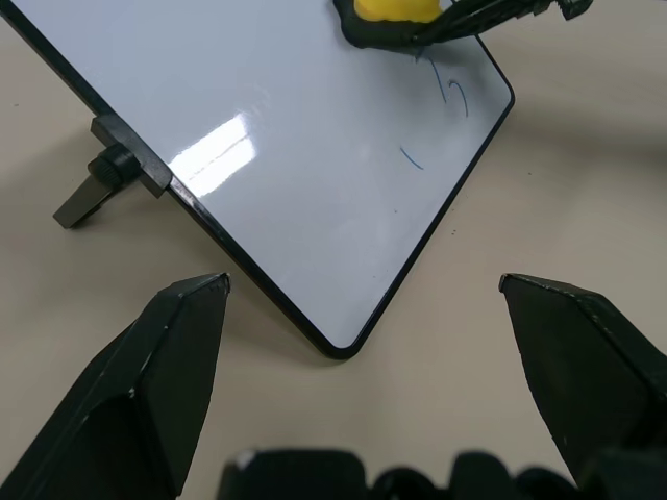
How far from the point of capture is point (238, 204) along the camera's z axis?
0.530 feet

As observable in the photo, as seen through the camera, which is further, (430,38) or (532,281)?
(430,38)

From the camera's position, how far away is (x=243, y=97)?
17.2 centimetres

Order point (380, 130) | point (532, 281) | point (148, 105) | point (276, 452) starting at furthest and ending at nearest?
1. point (380, 130)
2. point (148, 105)
3. point (532, 281)
4. point (276, 452)

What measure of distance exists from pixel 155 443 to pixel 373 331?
141 millimetres

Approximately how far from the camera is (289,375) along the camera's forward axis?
177 mm

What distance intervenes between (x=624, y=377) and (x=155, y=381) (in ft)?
0.24

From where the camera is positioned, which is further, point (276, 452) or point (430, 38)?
point (430, 38)

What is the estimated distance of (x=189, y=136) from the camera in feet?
0.51

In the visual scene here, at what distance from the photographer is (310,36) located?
20.2 centimetres

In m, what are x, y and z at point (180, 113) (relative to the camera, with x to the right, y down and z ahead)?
(-0.058, -0.054, 0.156)

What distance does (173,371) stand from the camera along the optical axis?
0.220 ft

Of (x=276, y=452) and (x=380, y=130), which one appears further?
(x=380, y=130)

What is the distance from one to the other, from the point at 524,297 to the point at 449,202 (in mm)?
153

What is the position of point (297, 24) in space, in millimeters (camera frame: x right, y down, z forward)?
(-17, -112, 199)

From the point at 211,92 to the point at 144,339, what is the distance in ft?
0.42

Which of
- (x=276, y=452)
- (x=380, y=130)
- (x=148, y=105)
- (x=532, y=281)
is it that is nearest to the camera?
(x=276, y=452)

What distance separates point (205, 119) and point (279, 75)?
0.151 ft

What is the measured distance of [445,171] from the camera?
24.0 centimetres

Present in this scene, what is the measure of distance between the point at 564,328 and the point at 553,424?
0.02 meters

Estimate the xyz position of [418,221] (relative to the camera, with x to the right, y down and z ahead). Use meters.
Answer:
(0.046, -0.017, 0.219)

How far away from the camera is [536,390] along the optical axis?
0.09m

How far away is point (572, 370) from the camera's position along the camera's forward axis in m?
0.07
